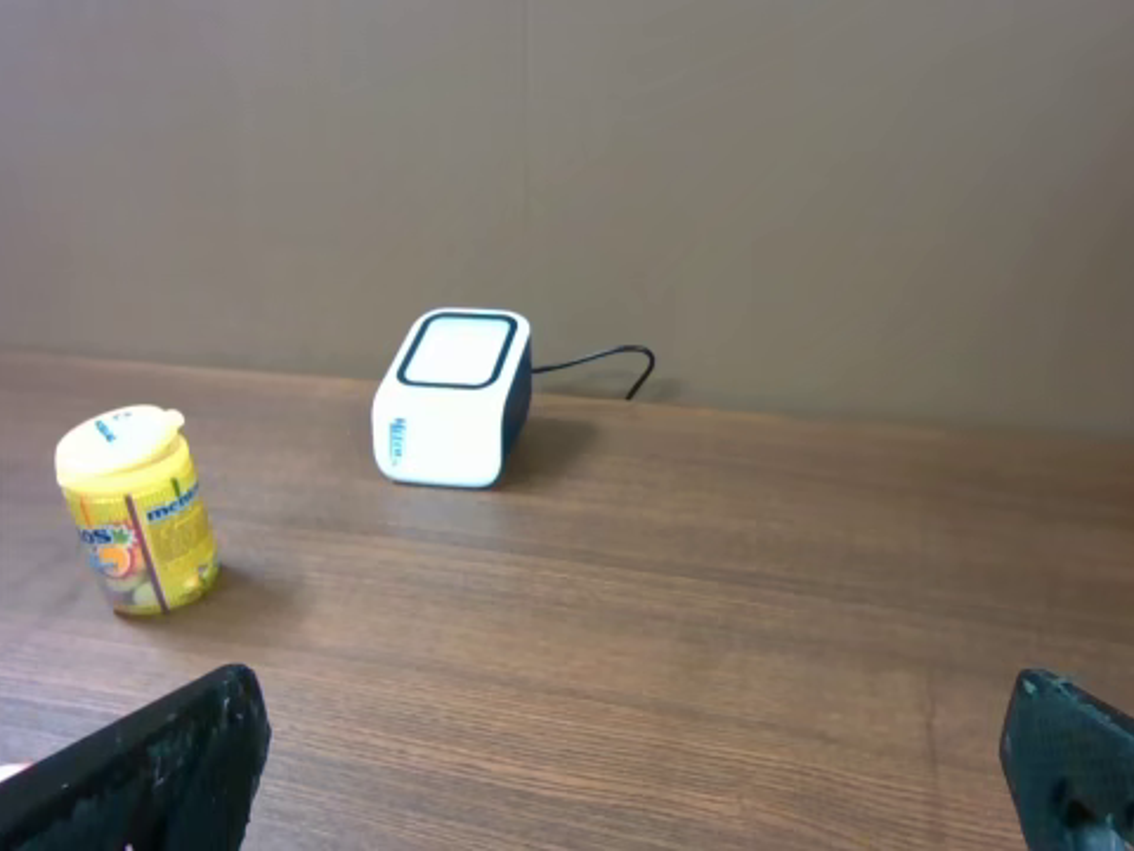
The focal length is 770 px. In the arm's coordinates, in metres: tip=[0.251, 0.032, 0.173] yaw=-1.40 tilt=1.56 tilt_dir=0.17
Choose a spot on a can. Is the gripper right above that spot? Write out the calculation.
Can: pixel (126, 471)
Spot straight below the gripper: below the picture
Offset right in the picture ≈ -0.244 m
Offset up in the picture ≈ 0.246 m
Picture right, in the arm's axes = (cos(yaw), sin(yaw)) = (cos(-1.40), sin(-1.40)) = (0.170, -0.985)
Picture up, in the arm's axes = (-sin(yaw), cos(yaw)) = (0.985, 0.170)
Move = offset right × picture right + offset up × picture up = -0.244 × (0.170, -0.985) + 0.246 × (0.985, 0.170) = (0.201, 0.282) m
Target = tip + move = (0.251, 0.032) + (0.201, 0.282) = (0.452, 0.314) m
Distance to move = √(0.201² + 0.282²) = 0.346 m
Lined up (within 0.02 m)? 0.346 ≥ 0.02, so no
